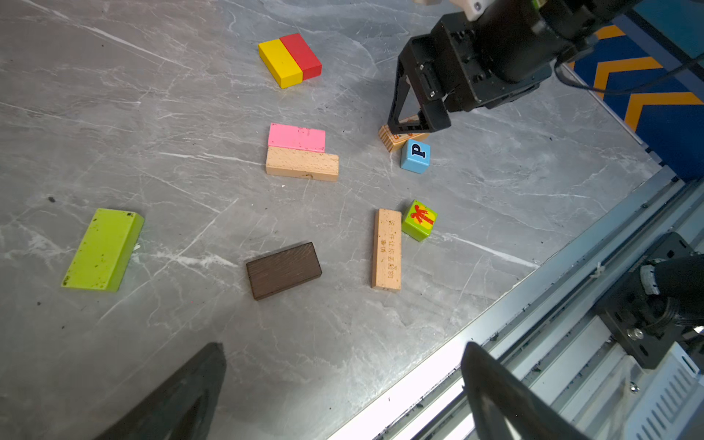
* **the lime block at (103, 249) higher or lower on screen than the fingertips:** higher
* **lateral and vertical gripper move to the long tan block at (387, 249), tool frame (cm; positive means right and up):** +5, -5
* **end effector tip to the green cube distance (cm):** 18
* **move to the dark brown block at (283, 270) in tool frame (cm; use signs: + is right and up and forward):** -5, -5, +11
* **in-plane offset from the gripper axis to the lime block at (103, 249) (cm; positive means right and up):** -19, -2
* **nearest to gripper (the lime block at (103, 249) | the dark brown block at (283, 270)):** dark brown block
